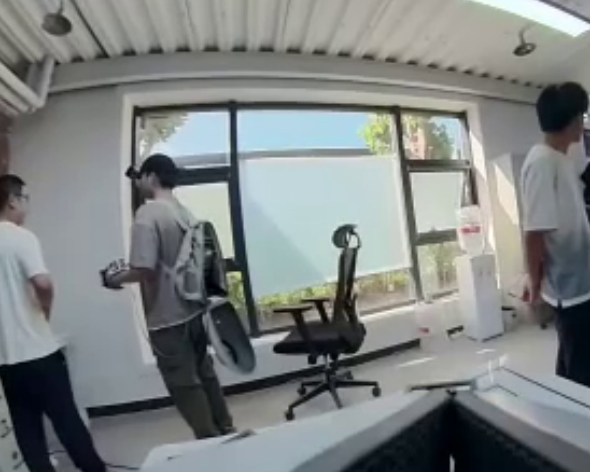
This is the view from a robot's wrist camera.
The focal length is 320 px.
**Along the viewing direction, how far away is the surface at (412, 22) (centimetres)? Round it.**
240cm

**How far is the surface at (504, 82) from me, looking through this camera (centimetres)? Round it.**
321cm

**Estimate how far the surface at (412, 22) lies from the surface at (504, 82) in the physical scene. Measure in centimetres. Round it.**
175cm

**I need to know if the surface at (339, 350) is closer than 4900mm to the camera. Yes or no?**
yes

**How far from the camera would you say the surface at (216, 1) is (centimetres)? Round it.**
223cm

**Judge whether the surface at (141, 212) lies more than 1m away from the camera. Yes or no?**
yes

